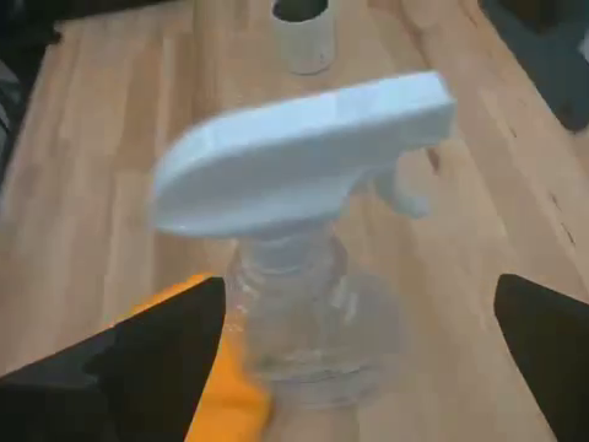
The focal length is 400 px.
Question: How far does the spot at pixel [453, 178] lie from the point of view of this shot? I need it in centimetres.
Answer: 40.7

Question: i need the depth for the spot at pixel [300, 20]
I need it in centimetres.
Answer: 47.7

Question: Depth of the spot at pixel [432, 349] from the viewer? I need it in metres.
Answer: 0.324

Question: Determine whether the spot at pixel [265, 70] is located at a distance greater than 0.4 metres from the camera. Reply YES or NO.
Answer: YES

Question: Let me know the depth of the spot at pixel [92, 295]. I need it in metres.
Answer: 0.402

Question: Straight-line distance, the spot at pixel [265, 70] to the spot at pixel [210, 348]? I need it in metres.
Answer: 0.500

